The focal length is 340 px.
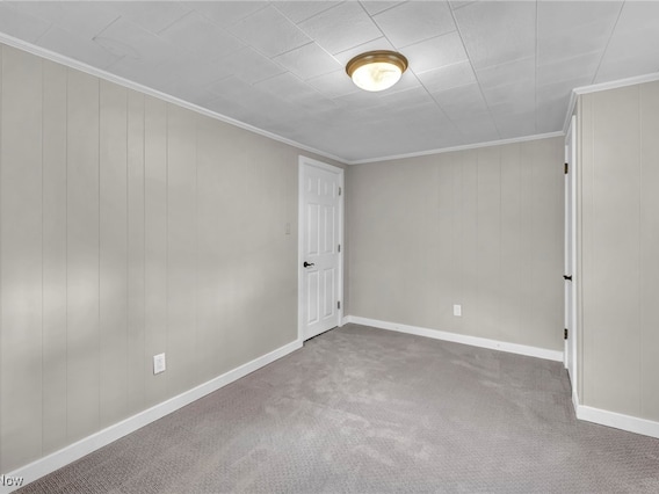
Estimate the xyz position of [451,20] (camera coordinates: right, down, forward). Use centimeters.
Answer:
(55, -102, 153)

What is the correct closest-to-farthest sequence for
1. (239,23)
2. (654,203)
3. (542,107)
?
(239,23) → (654,203) → (542,107)

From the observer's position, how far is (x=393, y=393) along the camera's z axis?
2.71 meters

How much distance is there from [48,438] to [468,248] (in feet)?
12.4

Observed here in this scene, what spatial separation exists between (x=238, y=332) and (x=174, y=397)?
2.28 feet

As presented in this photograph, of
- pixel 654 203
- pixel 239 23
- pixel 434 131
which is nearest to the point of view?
pixel 239 23

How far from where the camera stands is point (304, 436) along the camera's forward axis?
7.00 ft

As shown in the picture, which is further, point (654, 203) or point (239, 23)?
point (654, 203)

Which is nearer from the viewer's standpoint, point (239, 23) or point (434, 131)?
point (239, 23)

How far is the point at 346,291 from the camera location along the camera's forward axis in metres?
4.66

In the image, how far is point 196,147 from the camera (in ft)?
8.50

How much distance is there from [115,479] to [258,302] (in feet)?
5.35

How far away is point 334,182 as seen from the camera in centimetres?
434

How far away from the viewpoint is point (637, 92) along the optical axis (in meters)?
2.14

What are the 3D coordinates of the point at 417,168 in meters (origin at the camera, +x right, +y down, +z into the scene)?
(1.05, -0.94, 4.10)

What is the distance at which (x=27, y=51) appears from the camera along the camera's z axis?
1.73 m

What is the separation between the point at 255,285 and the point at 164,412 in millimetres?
1205

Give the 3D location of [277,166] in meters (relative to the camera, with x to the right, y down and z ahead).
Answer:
(-0.51, -0.80, 3.38)

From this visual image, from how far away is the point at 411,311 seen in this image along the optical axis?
4211mm

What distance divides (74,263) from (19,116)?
2.59ft

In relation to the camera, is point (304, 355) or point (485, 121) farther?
point (304, 355)

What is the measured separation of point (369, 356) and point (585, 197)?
2.28m

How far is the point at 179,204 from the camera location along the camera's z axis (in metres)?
2.48
